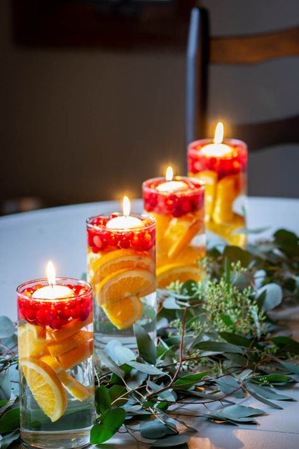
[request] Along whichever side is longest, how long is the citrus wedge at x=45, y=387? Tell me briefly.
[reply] I'd guess 7cm.
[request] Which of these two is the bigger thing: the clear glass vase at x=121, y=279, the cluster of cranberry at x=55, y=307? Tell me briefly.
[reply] bigger is the clear glass vase
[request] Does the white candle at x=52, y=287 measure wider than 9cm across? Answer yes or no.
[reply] no
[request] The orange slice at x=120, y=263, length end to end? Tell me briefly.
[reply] Around 8cm long.
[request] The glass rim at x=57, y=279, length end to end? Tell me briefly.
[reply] I'd put the glass rim at x=57, y=279 at 9cm.
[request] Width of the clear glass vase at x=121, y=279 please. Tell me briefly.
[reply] I'd estimate 9cm.
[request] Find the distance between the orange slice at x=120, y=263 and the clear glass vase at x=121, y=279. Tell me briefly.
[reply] It comes to 2cm.
